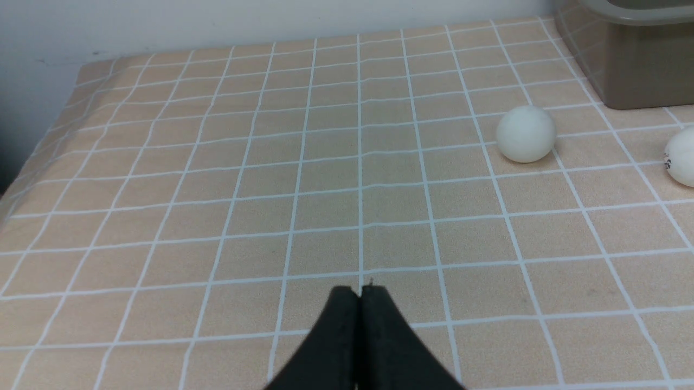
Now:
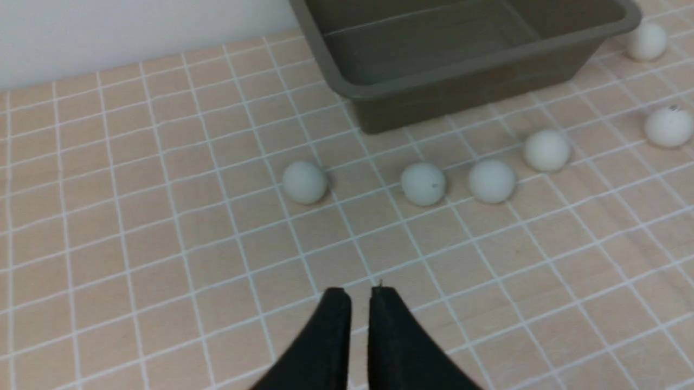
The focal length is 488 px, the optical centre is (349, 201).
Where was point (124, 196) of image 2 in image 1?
[312, 132]
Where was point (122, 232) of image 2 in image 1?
[301, 160]
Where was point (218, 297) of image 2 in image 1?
[390, 238]
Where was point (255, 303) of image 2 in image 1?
[434, 254]
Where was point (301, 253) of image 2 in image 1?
[505, 213]
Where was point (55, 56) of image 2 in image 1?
[284, 16]
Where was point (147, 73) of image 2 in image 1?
[362, 43]
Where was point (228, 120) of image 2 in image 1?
[437, 83]
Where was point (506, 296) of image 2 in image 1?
out of view
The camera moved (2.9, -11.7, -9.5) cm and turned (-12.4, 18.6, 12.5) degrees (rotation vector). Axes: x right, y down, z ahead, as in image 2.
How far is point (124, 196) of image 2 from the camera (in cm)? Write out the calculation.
In image 1: (312, 132)
Lens distortion: small
Corrected for the turn = (312, 132) rotated by (12.4, -18.6, -12.5) degrees = (106, 38)
Shift in y = 38 - 196 = -158 px
Pixels from centre = 38 - 201 = -163 px
Depth = (focal length × move down - pixels from centre × move ahead) / shift = (488 × (-11.7) - (-163) × (-9.5)) / (-158) = (-5709.6 - 1548.5) / (-158) = -7258.1 / (-158) = 45.9 cm
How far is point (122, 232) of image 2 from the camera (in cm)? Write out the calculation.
In image 1: (301, 160)
Lens distortion: small
Corrected for the turn = (301, 160) rotated by (12.4, -18.6, -12.5) degrees = (102, 73)
Shift in y = 73 - 232 = -159 px
Pixels from centre = 73 - 201 = -128 px
Depth = (focal length × move down - pixels from centre × move ahead) / shift = (488 × (-11.7) - (-128) × (-9.5)) / (-159) = (-5709.6 - 1216) / (-159) = -6925.6 / (-159) = 43.6 cm
